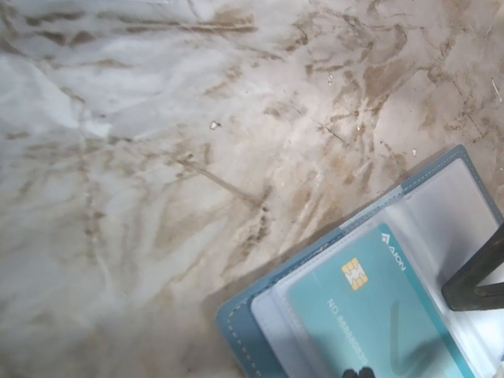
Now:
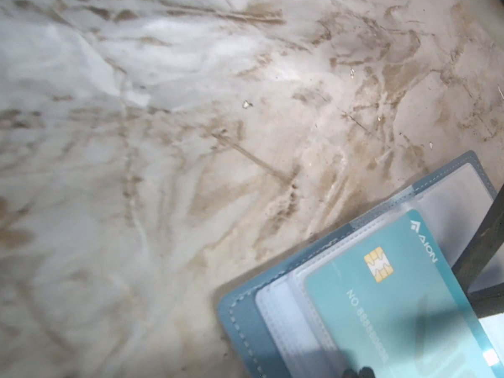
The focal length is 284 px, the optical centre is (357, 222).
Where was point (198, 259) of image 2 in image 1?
[164, 292]
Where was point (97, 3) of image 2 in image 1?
[50, 27]
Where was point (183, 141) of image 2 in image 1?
[147, 171]
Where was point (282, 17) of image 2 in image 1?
[253, 23]
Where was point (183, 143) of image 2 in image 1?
[147, 172]
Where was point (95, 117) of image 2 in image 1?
[53, 153]
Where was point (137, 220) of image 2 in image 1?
[100, 258]
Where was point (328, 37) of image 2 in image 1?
[305, 41]
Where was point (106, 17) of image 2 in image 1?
[61, 41]
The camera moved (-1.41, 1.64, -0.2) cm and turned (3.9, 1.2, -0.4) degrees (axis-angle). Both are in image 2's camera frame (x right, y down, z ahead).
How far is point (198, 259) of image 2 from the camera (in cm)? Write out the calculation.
Match in image 1: (164, 292)
Lens distortion: small, but non-square pixels can throw off triangulation
Depth by eye: about 9.3 cm
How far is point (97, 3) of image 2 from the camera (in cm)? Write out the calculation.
Match in image 1: (50, 27)
Lens distortion: small, but non-square pixels can throw off triangulation
Depth by eye: about 10.1 cm
